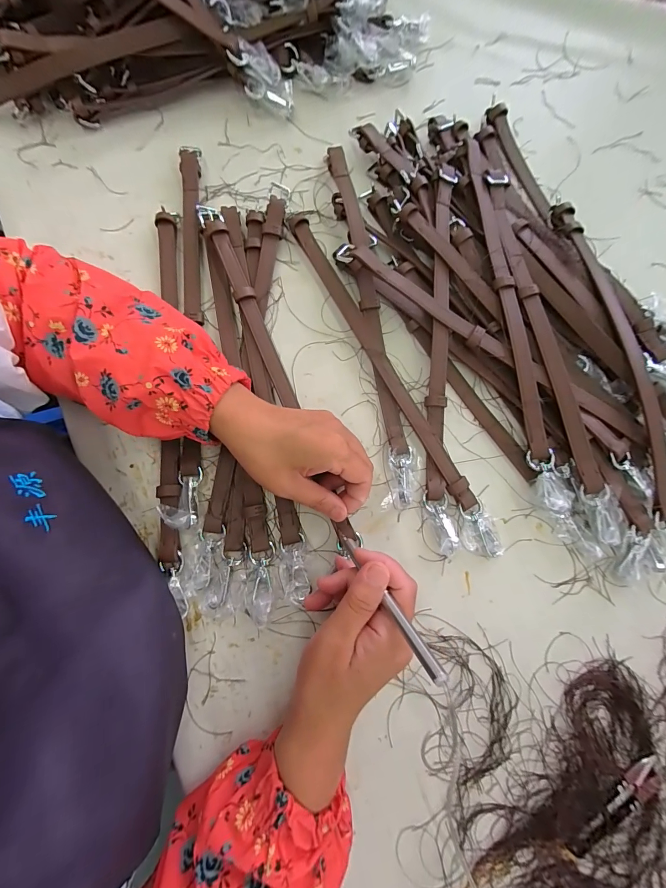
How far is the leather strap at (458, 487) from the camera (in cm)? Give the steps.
Edges: (303, 218), (491, 557)
Actual size ≈ 37.1 cm
Size in pixels = √((491 - 303)² + (557 - 218)²) = 388 px
Focal length ≈ 340 px
Distance from the camera = focal length × actual size / size in pixels = 340 × 37.1 / 388 = 32.5 cm
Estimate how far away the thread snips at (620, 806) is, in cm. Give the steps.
Edges: (571, 853), (656, 767)
Actual size ≈ 9.6 cm
Size in pixels = √((656 - 571)² + (853 - 767)²) = 121 px
Distance from the camera = focal length × actual size / size in pixels = 340 × 9.6 / 121 = 27.0 cm
